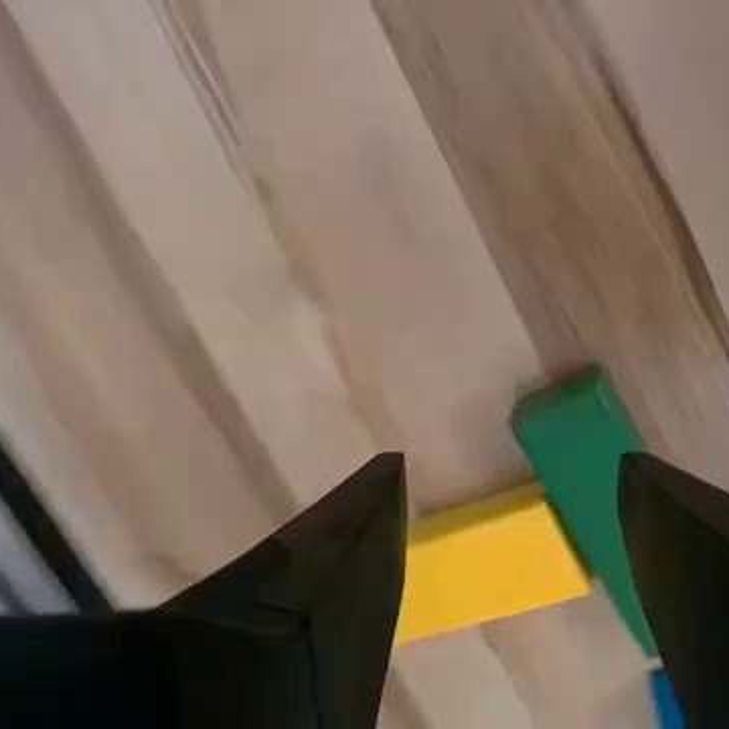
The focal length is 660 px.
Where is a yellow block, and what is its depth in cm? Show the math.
Pixel: (495, 568)
Edges: (463, 507), (494, 619)
Size in pixels = √((494 − 463)² + (619 − 507)²) = 116 px
Physical size ≈ 3.2 cm
Depth = focal length × physical size / size in pixels = 660 × 3.2 / 116 = 18.2 cm
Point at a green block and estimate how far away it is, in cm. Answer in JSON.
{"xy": [572, 424], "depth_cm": 15.4}
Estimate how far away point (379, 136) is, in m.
0.15
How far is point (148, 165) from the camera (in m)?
0.17
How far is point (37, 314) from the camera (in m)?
0.20
